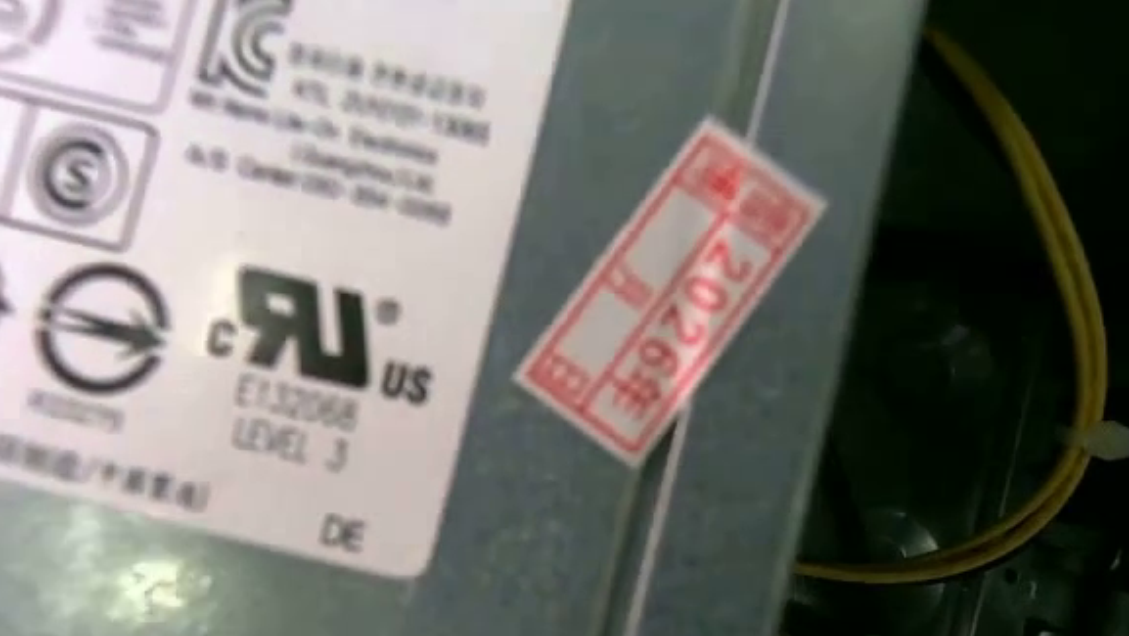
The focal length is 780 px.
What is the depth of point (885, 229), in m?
0.183
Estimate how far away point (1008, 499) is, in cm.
18.4
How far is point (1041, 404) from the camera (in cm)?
18.5
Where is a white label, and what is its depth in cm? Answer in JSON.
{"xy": [210, 188], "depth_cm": 3.5}
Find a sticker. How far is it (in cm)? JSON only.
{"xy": [691, 263], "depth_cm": 3.5}
